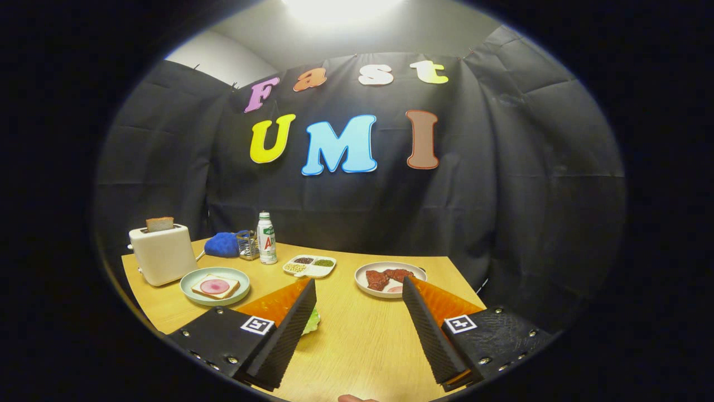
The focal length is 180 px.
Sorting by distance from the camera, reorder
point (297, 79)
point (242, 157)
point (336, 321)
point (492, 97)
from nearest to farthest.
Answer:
point (336, 321), point (492, 97), point (297, 79), point (242, 157)

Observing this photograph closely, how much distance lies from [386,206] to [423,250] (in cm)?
23.6

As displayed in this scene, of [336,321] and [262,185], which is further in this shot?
[262,185]

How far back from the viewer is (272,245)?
46.1cm

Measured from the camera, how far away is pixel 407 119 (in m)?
0.59

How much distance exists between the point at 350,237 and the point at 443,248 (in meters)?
0.36

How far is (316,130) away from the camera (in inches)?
28.88

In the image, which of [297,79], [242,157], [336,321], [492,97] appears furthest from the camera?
[242,157]

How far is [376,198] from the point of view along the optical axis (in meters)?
0.68

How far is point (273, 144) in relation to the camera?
0.81 m

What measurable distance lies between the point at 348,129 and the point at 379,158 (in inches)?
7.86

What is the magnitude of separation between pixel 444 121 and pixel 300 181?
25.75 inches

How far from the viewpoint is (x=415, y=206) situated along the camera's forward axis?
0.64 metres

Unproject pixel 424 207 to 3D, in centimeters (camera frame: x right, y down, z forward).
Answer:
(22.3, -0.4, 63.0)

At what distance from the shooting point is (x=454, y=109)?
52.2 centimetres

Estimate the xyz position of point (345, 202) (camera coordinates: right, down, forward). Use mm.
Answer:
(-66, -26, 706)

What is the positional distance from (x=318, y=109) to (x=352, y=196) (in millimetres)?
498

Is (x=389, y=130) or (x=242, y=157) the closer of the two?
(x=389, y=130)

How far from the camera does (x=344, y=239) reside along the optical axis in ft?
2.33

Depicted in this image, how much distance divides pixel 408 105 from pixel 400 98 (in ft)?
0.16

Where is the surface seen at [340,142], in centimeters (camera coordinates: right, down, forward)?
(-9.1, -31.3, 70.4)

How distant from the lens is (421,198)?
632mm

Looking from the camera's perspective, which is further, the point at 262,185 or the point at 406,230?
the point at 262,185
